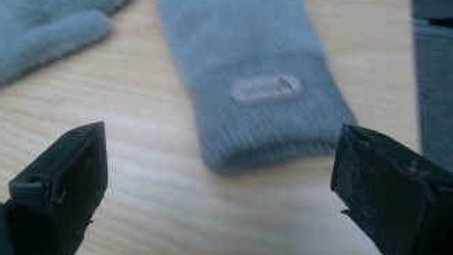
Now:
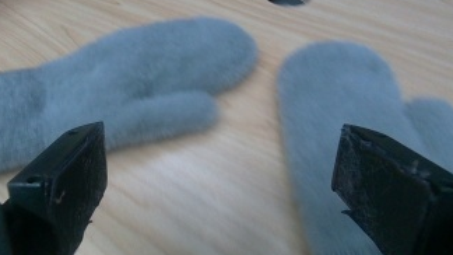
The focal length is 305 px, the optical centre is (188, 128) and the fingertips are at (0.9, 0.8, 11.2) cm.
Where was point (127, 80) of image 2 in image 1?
[24, 12]
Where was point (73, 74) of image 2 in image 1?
out of view
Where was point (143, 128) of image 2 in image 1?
[45, 44]
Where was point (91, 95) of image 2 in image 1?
out of view
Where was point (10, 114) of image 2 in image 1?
out of view
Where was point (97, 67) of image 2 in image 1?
out of view
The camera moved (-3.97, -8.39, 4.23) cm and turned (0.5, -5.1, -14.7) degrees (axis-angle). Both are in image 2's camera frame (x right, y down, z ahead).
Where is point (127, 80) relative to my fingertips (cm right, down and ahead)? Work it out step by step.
In image 1: (24, 12)
Lens distortion: small
Without the rotation = (24, 12) rotated by (-0.5, 5.1, 14.7) degrees = (90, -14)
Disparity in y = -14 - 80 = -94 px
Pixels from centre = -14 - 128 = -142 px
Depth = (focal length * move down - pixels from centre * move ahead) / disparity = (305 * (-8.39) - (-142) * 4.23) / (-94) = (-2558.95 - (-600.66)) / (-94) = -1958.29 / (-94) = 20.8 cm
Right of the camera = (x - centre x) * depth / focal length = (127 - 188) * 20.8 / 305 = -4.2 cm
Down from the camera = (y - centre y) * depth / focal length = (80 - 128) * 20.8 / 305 = -3.3 cm
From the fingertips = (right, down, depth) - fingertips = (-4.2, -3.3, 20.8) - (0.9, 0.8, 11.2) = (-5.1, -4.1, 9.6) cm
Between the fingers? no
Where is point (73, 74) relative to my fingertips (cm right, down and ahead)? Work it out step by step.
In image 1: out of view, so can't triangulate
Depth by eye ≈ 21.4 cm
Right of the camera = (x - centre x) * depth / focal length = (73 - 188) * 21.4 / 305 = -8.1 cm
Down from the camera = (y - centre y) * depth / focal length = (74 - 128) * 21.4 / 305 = -3.8 cm
From the fingertips = (right, down, depth) - fingertips = (-8.1, -3.8, 21.4) - (0.9, 0.8, 11.2) = (-9.0, -4.6, 10.2) cm
Between the fingers? no
